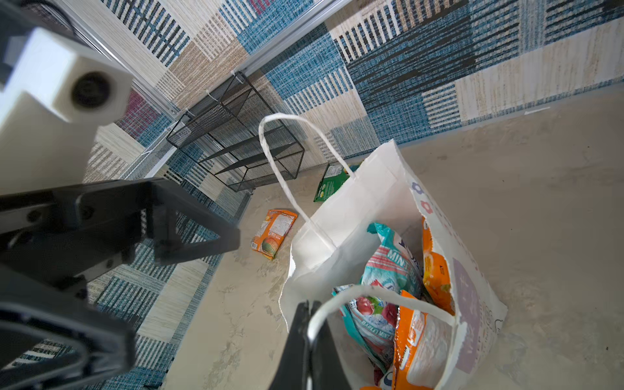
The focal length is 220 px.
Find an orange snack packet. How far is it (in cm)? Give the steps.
Position in the image: (267, 240)
Opposite edges: (260, 252), (285, 210)
Size in pixels = sqrt((285 - 260)^2 + (252 - 210)^2) = 49 px
Physical size: about 14.9 cm
Distance from the camera = focal length * physical size / size in pixels = 220 * 14.9 / 49 = 66.9 cm
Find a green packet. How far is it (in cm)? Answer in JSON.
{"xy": [334, 176], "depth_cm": 66.4}
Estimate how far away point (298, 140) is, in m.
0.781
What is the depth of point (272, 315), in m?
0.544
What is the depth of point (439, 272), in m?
0.231
